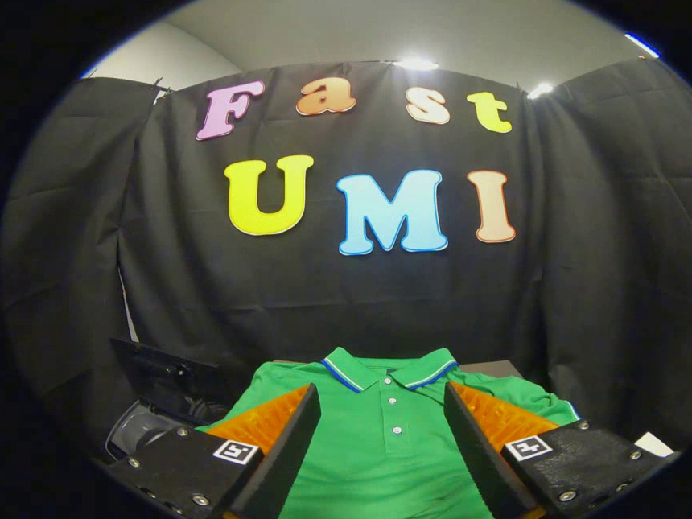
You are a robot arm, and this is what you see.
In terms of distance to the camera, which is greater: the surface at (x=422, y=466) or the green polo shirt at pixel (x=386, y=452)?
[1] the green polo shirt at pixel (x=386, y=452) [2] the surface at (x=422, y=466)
1
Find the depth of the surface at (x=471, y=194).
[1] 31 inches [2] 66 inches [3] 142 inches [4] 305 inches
1
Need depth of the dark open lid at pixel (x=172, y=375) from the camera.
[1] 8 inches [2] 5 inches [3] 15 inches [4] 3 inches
3
